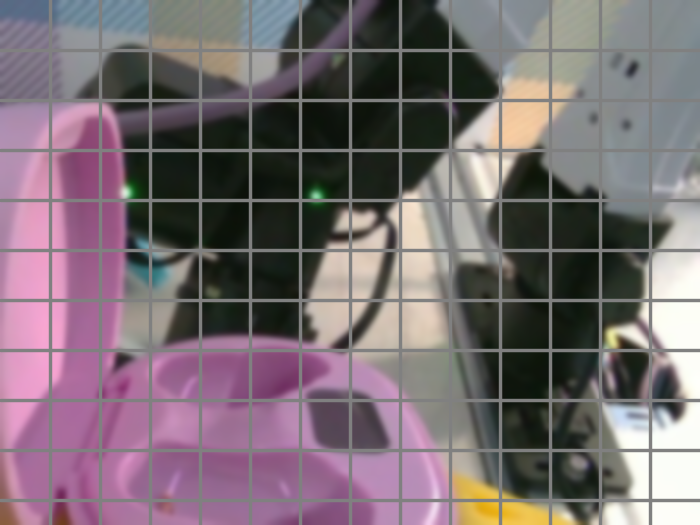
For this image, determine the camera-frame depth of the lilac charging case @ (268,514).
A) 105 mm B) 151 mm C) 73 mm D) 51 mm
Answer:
C
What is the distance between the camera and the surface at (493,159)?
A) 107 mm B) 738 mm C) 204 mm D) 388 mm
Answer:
B
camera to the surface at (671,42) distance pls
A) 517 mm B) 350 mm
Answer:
B
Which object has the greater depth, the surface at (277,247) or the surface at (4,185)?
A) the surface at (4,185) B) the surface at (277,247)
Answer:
B
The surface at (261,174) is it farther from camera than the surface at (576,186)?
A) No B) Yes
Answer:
A
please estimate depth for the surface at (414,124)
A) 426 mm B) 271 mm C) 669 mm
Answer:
B
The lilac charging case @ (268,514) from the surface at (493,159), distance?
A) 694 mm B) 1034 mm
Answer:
A
